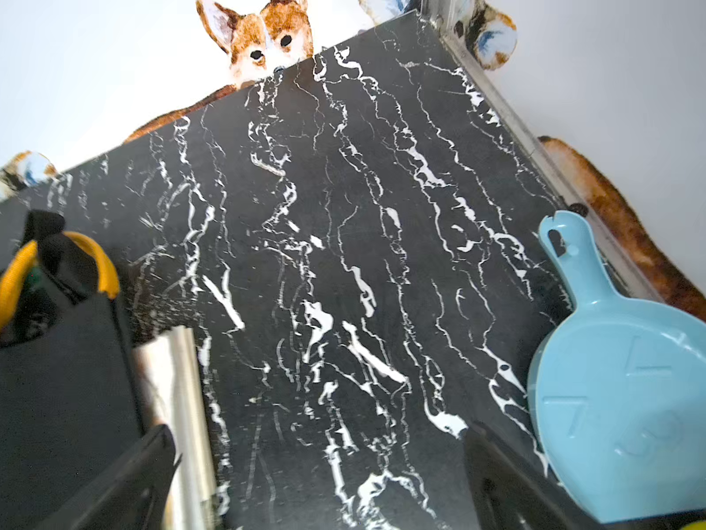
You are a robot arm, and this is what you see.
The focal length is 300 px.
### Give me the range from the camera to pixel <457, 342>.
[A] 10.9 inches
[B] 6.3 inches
A

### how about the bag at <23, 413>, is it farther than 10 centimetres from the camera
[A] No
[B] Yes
B

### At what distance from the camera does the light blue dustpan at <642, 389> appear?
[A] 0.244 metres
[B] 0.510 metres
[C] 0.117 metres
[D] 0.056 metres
A

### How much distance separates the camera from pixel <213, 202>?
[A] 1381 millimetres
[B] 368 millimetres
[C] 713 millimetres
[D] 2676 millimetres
B

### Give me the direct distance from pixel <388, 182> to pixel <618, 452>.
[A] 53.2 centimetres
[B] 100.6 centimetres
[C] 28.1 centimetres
C

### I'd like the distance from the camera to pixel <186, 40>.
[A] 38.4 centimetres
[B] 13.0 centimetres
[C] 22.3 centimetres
A

